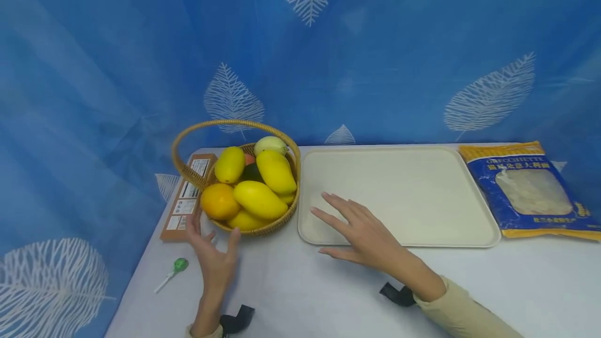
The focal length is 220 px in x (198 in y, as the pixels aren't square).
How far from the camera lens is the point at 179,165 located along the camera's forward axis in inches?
17.13

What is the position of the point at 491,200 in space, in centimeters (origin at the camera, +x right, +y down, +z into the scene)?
(43.6, 7.9, 49.7)

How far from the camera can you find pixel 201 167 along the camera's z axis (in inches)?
24.43

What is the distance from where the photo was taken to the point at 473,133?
0.624 meters

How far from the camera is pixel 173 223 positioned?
0.521 m

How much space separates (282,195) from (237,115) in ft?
0.891

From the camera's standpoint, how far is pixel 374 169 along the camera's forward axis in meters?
0.568

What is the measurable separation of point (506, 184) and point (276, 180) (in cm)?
51.4

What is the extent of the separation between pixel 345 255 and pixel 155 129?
1.833 feet

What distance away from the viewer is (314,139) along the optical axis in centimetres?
68.3

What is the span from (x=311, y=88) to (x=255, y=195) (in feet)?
1.027

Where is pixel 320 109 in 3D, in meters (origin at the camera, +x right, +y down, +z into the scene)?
(0.059, -0.179, 0.587)

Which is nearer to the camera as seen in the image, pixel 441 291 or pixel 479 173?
pixel 441 291

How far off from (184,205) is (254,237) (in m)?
0.202

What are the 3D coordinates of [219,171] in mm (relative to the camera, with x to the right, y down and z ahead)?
(-175, 4, 489)

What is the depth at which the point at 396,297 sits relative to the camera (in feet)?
1.220

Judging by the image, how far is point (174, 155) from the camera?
0.410 metres

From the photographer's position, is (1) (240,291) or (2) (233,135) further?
(2) (233,135)

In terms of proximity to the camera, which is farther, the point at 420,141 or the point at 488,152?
the point at 420,141

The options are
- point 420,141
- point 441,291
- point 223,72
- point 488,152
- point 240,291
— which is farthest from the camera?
point 420,141

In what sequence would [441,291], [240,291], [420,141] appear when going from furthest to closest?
[420,141] → [240,291] → [441,291]

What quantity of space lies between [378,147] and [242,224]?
0.448m

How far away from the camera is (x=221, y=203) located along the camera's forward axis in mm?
447
